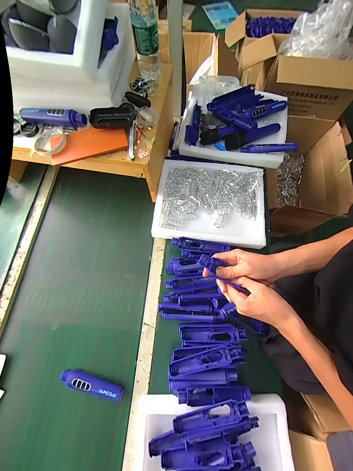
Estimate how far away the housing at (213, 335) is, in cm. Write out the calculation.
Endpoints: (179, 335), (246, 335)
Physical size: about 18.1 cm
Apparent size = 246 - 179 = 67 px
Focal length: about 180 px
Distance from the camera = focal length * physical size / apparent size = 180 * 18.1 / 67 = 48.6 cm
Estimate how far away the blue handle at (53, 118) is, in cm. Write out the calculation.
Endpoints: (19, 112), (87, 121)
Physical size: about 18.2 cm
Apparent size = sqrt((87 - 19)^2 + (121 - 112)^2) = 69 px
Distance from the camera = focal length * physical size / apparent size = 180 * 18.2 / 69 = 47.5 cm
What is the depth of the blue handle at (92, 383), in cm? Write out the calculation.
Endpoints: (60, 375), (123, 395)
Physical size: about 17.2 cm
Apparent size = sqrt((123 - 60)^2 + (395 - 375)^2) = 66 px
Distance from the camera = focal length * physical size / apparent size = 180 * 17.2 / 66 = 46.9 cm
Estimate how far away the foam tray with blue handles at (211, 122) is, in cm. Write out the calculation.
Endpoints: (180, 123), (287, 123)
Physical size: about 39.0 cm
Apparent size = 287 - 180 = 107 px
Distance from the camera = focal length * physical size / apparent size = 180 * 39.0 / 107 = 65.6 cm
